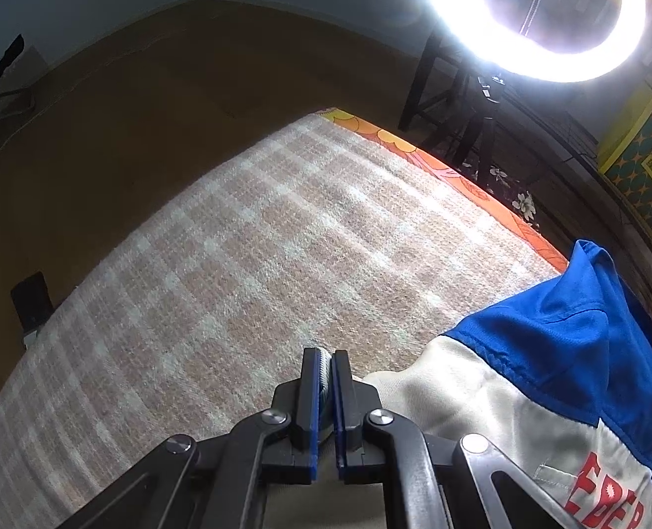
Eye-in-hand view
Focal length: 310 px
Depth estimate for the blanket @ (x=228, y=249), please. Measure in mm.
The depth is 217 mm.
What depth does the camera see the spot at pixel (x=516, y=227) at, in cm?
The spot at pixel (x=516, y=227) sits about 24 cm away.
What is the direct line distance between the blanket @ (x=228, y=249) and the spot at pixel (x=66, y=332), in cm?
About 16 cm.
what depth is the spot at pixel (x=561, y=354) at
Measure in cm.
14 cm or so.
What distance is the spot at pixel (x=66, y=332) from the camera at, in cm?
Close to 18 cm.
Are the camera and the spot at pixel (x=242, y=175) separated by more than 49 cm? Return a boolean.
False
